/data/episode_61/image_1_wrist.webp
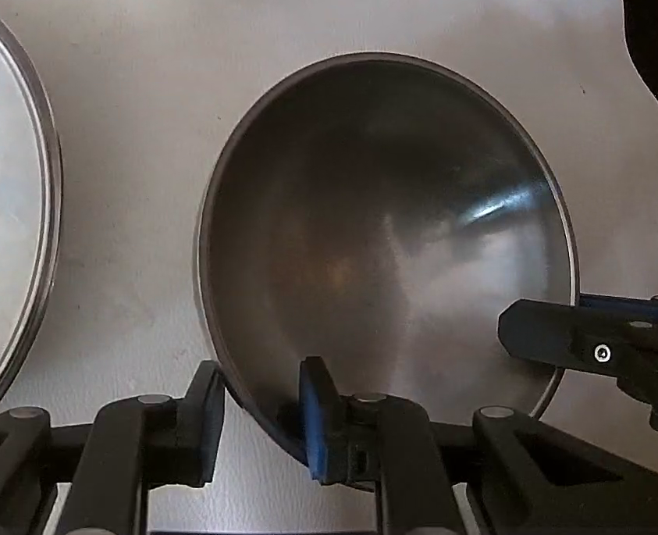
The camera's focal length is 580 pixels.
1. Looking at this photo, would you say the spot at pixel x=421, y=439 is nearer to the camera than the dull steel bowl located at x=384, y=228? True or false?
true
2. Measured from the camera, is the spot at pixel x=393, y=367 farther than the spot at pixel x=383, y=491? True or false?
true
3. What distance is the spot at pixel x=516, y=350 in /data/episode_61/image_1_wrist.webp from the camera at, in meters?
I'd say 0.178 m.
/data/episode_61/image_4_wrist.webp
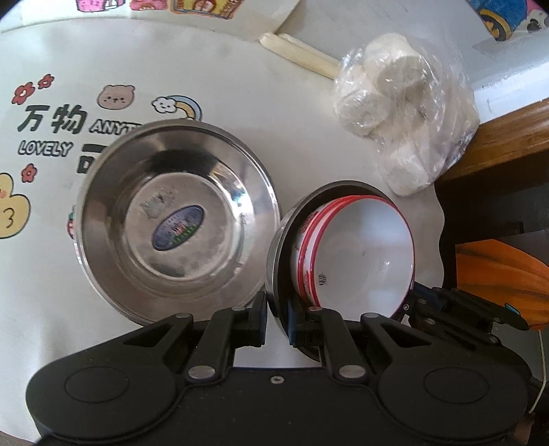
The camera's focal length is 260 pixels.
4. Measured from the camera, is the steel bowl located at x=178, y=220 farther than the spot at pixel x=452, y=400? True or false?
true
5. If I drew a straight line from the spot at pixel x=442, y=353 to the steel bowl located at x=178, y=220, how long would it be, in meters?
About 0.201 m.
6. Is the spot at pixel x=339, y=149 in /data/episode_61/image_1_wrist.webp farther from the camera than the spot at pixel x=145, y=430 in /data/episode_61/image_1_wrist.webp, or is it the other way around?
The spot at pixel x=339, y=149 in /data/episode_61/image_1_wrist.webp is deeper.
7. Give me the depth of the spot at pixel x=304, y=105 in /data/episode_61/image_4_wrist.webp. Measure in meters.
The depth is 0.293 m.
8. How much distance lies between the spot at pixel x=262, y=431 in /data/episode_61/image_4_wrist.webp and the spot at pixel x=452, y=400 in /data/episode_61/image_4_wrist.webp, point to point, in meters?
About 0.045 m.
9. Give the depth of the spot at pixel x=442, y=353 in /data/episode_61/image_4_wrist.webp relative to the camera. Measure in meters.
Roughly 0.060 m from the viewpoint.
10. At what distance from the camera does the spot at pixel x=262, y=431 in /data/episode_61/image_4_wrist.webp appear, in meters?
0.040 m, roughly.
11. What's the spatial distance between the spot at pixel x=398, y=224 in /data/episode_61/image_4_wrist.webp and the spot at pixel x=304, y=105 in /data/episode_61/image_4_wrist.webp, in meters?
Looks like 0.209 m.
